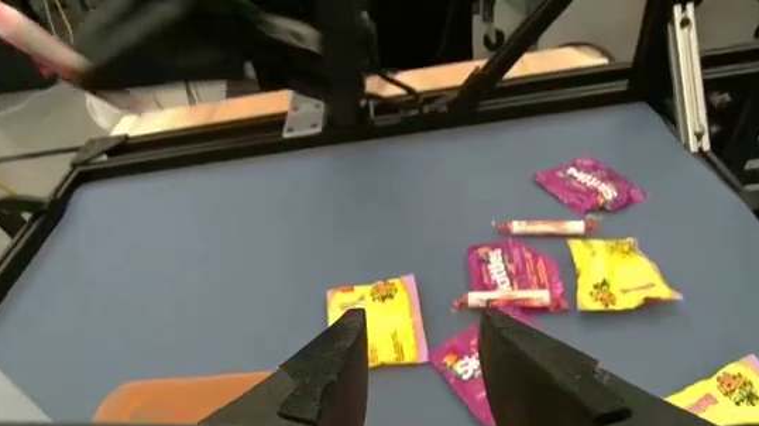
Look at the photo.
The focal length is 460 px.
- the candy stick near 533,298 side relative to gripper (left/right): Right
- the yellow packet near 388,296 fingertip range: 0.267 metres
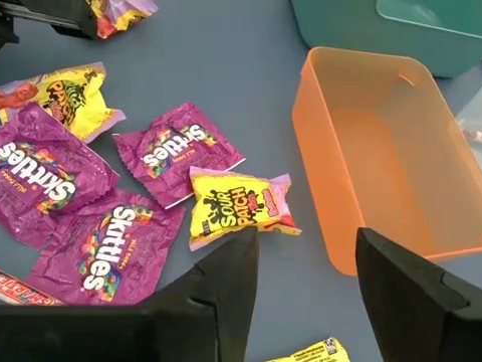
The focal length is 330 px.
- the magenta packet near 183,142 side relative to gripper (left/right): Left
- the pale candy stick near 0,285 fingertip range: 0.183 metres
